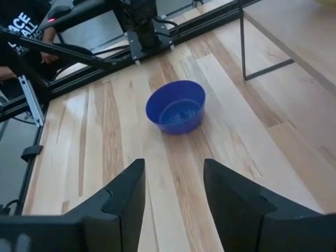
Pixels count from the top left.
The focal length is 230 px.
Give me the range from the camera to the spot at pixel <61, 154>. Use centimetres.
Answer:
51.2
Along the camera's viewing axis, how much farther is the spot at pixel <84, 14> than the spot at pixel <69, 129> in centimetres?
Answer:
45.9
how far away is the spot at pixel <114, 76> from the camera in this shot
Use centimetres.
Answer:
65.9
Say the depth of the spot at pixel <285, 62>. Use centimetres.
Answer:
47.6
